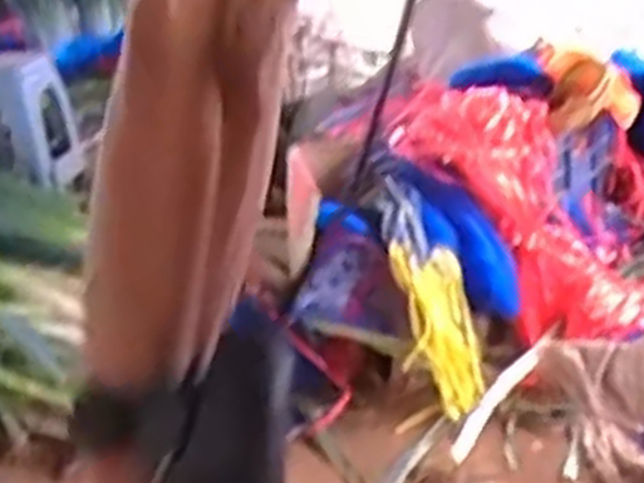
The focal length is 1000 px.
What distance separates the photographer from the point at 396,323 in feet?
5.17

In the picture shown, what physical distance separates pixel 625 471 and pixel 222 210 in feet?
4.01

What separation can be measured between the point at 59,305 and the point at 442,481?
0.75 metres

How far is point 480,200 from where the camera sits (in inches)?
66.83

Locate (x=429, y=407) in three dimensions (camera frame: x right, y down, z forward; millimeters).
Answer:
(172, 263, 1592)

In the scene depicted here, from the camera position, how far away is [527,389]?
63.90 inches

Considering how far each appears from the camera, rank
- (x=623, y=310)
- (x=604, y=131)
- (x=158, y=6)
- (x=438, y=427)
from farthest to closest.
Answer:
(x=604, y=131), (x=623, y=310), (x=438, y=427), (x=158, y=6)

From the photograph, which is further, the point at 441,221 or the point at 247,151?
the point at 441,221

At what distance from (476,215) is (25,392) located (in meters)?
0.79

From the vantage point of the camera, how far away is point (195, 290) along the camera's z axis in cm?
34.9

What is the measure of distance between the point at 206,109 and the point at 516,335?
1476 millimetres

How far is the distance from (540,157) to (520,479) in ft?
2.03

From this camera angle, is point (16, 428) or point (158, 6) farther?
point (16, 428)

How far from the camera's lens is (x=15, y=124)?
9.214 ft

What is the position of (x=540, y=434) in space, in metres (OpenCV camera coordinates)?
(0.332, 0.294, 1.517)

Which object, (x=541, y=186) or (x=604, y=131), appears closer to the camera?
(x=541, y=186)

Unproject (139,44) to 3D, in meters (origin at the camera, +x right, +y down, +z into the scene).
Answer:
(-0.062, -0.067, 0.343)

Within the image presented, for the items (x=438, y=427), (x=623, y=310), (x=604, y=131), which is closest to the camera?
(x=438, y=427)

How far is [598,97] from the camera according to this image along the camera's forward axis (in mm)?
1799

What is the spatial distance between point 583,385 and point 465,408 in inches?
7.65

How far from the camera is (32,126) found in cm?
282.7

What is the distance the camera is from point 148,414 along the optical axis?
0.32 m

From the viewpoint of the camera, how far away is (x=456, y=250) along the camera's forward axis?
5.394 feet
